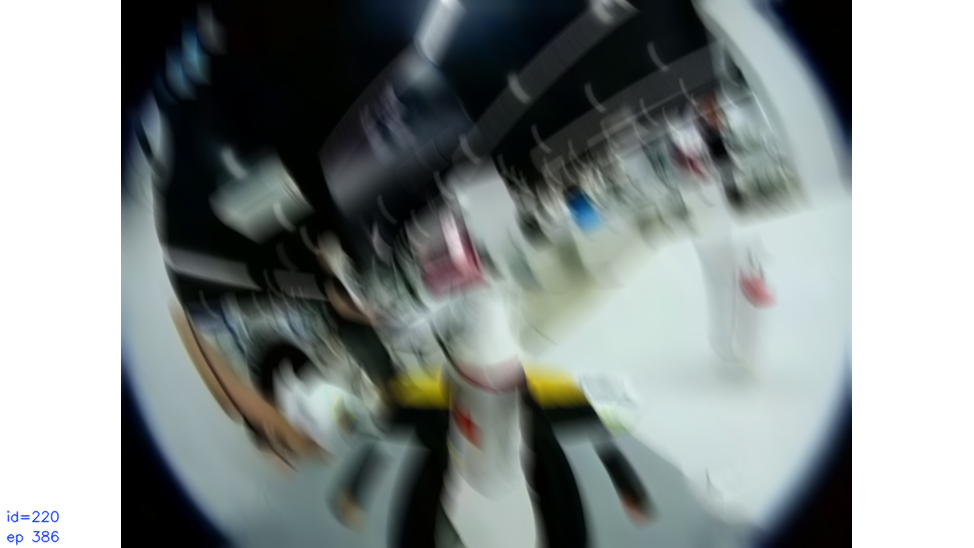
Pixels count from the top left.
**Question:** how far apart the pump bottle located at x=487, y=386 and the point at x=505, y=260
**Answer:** around 4.68 m

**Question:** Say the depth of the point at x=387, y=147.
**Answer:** around 0.60 m

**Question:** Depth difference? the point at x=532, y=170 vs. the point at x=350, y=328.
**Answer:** around 3.47 m

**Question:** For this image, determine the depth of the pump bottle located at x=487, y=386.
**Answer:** around 0.09 m

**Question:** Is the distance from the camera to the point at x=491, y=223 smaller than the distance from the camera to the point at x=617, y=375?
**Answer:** nope

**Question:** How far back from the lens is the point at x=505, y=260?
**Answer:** around 4.75 m

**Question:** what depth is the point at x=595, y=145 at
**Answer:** around 4.72 m

